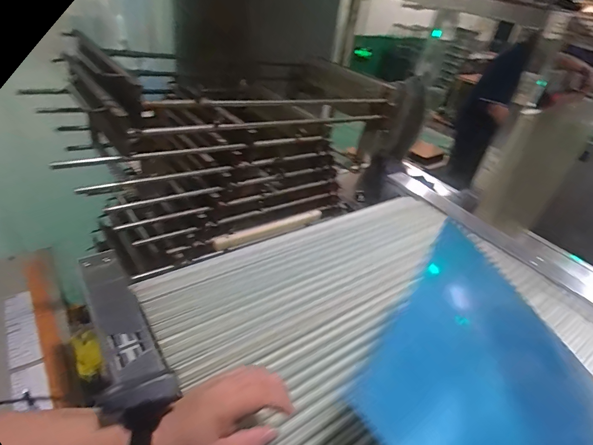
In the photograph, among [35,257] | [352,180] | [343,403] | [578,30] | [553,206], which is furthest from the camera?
[553,206]

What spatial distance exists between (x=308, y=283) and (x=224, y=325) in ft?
0.567

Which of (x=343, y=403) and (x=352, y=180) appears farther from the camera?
(x=352, y=180)

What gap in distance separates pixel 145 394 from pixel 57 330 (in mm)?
646

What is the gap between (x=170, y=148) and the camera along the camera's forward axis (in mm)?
762

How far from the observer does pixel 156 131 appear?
69.0cm

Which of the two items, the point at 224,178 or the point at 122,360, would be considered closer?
the point at 122,360

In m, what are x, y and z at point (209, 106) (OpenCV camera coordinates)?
(-0.177, -0.236, 0.741)

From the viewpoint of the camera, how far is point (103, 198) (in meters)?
1.114

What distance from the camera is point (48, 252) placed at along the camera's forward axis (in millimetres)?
1054

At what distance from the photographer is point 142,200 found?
75.0cm

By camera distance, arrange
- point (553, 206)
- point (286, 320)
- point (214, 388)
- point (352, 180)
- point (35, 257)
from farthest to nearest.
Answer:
1. point (553, 206)
2. point (352, 180)
3. point (35, 257)
4. point (286, 320)
5. point (214, 388)

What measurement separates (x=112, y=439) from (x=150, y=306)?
0.770 ft

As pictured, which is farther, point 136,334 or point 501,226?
point 501,226

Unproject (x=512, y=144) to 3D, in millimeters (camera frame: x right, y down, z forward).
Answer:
(513, -184, 865)

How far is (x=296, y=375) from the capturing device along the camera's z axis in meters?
0.515

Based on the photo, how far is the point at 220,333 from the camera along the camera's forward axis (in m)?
0.558

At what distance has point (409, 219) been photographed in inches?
34.55

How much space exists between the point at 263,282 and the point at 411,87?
1.287 m

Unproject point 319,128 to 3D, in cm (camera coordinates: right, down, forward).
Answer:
(5.9, -24.0, 92.7)

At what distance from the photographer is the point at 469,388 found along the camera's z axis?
0.484 m

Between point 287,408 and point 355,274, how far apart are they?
1.177 ft

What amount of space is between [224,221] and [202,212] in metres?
0.075
